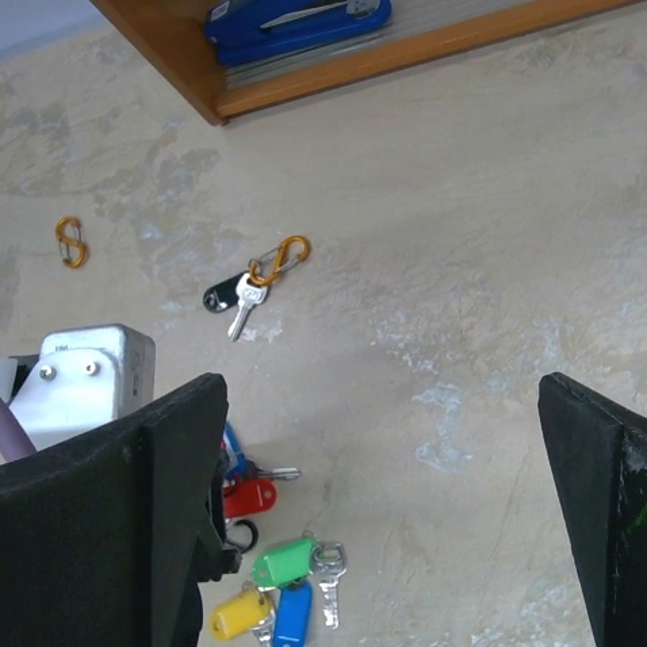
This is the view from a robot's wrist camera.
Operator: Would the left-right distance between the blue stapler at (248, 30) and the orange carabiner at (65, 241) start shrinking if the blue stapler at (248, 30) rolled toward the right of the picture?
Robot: No.
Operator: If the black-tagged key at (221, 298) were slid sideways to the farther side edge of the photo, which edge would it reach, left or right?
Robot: Right.
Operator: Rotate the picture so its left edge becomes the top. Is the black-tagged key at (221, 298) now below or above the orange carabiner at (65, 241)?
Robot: Below.
